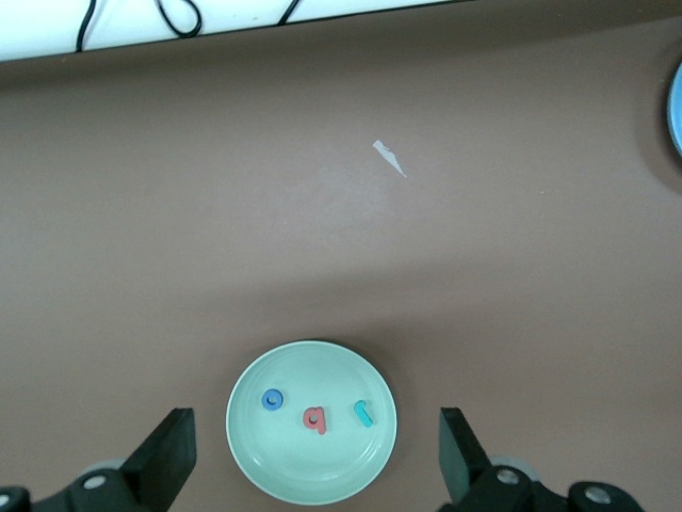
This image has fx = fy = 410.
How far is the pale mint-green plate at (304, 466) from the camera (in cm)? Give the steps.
Actual span ≈ 19.8 cm
Edge pixels: (226, 422), (396, 422)
Span in pixels = 396 − 226 = 170 px
Distance = focal length × actual span / span in pixels = 410 × 19.8 / 170 = 47.8 cm
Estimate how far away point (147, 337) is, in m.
0.498
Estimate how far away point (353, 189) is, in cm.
48.3
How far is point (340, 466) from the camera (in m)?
0.499
